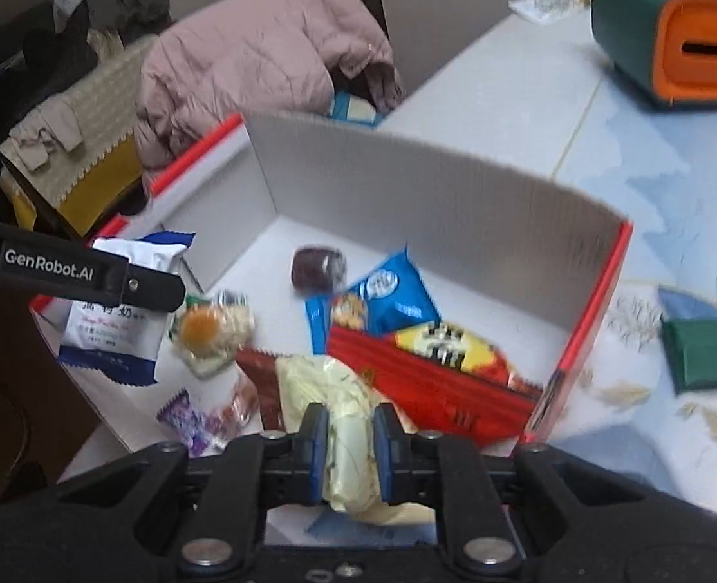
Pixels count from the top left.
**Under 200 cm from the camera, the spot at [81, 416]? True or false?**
True.

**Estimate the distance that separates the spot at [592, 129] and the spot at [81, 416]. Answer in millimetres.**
1333 mm.

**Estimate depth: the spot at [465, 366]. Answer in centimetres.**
20.7 cm.

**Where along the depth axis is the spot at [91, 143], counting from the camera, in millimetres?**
1403 mm.

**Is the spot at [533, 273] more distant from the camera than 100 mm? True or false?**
True.

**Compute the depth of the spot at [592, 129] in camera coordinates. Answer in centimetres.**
41.1 cm.

